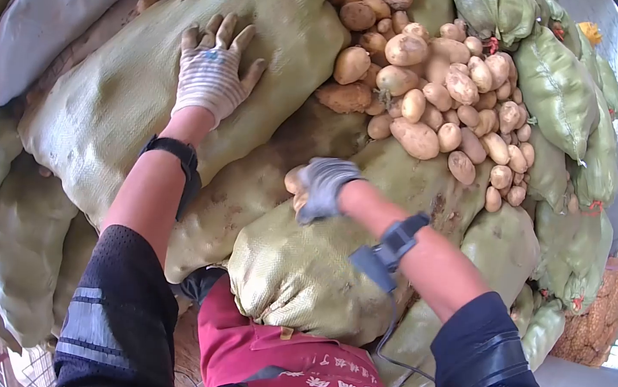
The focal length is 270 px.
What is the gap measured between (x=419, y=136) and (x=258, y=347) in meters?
0.470

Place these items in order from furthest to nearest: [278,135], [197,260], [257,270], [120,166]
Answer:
[197,260], [278,135], [257,270], [120,166]

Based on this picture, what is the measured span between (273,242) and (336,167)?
168mm

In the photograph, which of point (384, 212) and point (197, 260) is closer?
point (384, 212)

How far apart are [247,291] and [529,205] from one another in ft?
3.224

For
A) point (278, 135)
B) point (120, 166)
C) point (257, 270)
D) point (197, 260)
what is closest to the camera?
point (120, 166)

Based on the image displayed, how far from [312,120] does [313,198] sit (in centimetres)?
18.7

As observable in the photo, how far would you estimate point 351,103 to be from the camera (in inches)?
18.53

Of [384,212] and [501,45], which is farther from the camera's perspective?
[501,45]

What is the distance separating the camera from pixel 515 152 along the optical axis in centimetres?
53.0

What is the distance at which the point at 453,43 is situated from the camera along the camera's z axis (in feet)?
1.550

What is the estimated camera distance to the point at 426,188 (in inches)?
19.55

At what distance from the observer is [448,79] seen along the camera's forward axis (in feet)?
1.465

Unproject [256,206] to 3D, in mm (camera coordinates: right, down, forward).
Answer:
(-102, 25, 511)

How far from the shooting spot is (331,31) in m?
0.377

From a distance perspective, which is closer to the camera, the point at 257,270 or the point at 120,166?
the point at 120,166

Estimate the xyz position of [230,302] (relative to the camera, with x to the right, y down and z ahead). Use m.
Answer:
(-0.164, 0.229, 0.503)

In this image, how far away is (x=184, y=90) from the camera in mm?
307

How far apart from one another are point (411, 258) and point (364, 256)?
2.40 inches

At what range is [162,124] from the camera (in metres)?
0.311

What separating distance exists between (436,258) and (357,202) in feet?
0.389

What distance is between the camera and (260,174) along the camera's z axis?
19.42 inches

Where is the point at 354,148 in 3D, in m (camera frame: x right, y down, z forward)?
(0.099, -0.098, 0.568)
